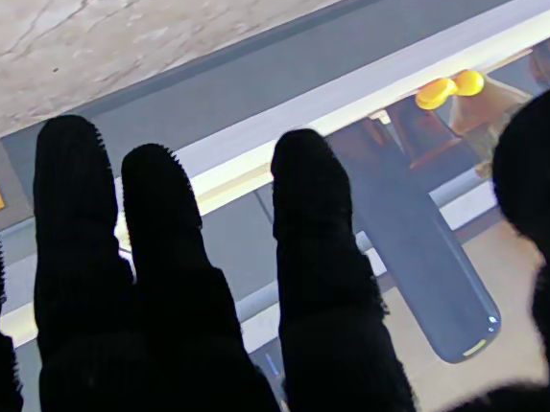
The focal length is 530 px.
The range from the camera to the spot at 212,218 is 52 centimetres.
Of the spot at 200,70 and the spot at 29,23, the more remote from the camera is the spot at 200,70.
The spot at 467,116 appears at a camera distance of 65 centimetres.
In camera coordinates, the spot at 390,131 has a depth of 61 centimetres.
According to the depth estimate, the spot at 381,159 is 60 centimetres from the camera.
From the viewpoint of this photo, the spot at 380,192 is 59 centimetres away.
